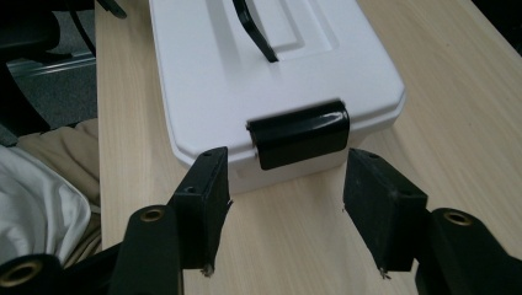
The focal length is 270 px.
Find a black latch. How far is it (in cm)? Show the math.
Position in the image: (303, 134)
Edge pixels: (257, 145), (349, 123)
Span in pixels = √((349 − 257)² + (145 − 123)²) = 95 px
Real span ≈ 6.7 cm
Distance = focal length × real span / span in pixels = 270 × 6.7 / 95 = 19.0 cm
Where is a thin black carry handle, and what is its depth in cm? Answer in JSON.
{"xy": [252, 27], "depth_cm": 17.7}
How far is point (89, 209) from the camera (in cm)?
39.3
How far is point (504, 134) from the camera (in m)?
0.335
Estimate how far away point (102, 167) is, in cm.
33.2
